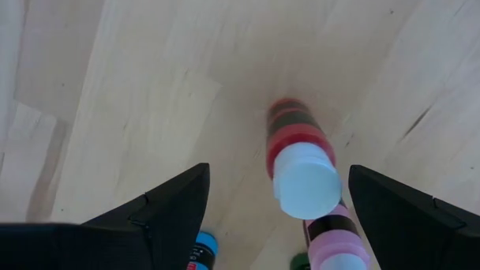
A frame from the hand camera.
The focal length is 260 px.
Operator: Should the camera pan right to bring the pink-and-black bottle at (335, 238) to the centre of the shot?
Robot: yes
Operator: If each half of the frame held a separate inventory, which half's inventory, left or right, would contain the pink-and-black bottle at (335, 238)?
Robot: right
